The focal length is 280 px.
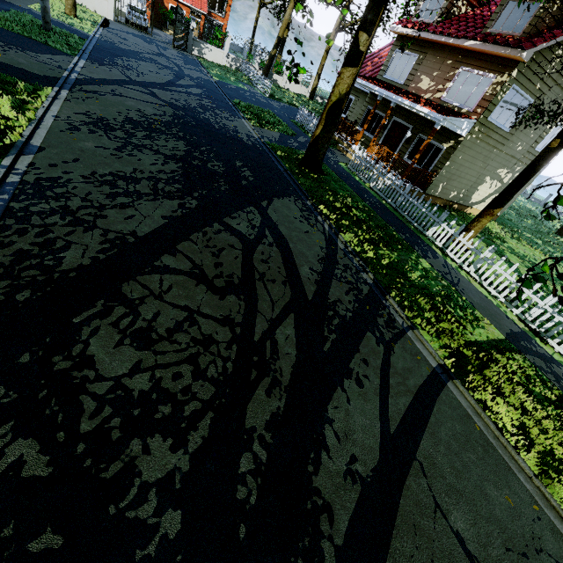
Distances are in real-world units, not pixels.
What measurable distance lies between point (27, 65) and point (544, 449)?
1570 centimetres

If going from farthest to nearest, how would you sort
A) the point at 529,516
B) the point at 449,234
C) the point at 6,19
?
the point at 6,19 > the point at 449,234 > the point at 529,516

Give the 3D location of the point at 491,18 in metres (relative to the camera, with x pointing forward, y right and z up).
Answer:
(12.02, 8.96, 11.22)

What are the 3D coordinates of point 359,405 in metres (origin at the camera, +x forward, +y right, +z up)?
(3.90, 1.08, -1.72)

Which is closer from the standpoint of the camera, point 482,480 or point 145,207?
point 482,480

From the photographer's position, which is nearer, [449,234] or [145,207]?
[145,207]

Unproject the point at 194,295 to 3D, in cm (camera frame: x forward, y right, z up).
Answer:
(428, -132, -21)

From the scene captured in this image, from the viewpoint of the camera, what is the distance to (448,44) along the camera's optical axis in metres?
13.5

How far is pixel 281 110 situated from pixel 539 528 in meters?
23.0

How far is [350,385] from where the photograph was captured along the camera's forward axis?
4102 millimetres

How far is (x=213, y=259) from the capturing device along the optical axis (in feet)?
16.6

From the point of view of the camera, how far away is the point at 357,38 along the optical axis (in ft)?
31.2

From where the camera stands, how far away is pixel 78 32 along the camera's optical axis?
49.1 ft

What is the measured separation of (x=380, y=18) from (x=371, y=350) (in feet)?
36.1

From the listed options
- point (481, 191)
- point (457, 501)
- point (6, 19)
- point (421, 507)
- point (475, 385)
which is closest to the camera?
point (421, 507)

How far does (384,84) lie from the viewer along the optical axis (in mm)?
15852

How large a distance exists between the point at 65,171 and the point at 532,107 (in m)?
17.0

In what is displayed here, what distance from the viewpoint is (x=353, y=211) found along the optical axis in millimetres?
9719

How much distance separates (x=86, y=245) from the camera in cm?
421

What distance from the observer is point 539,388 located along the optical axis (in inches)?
224

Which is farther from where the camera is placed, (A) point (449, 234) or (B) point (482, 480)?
(A) point (449, 234)

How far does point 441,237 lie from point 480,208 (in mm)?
10011

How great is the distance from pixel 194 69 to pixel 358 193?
17571 mm
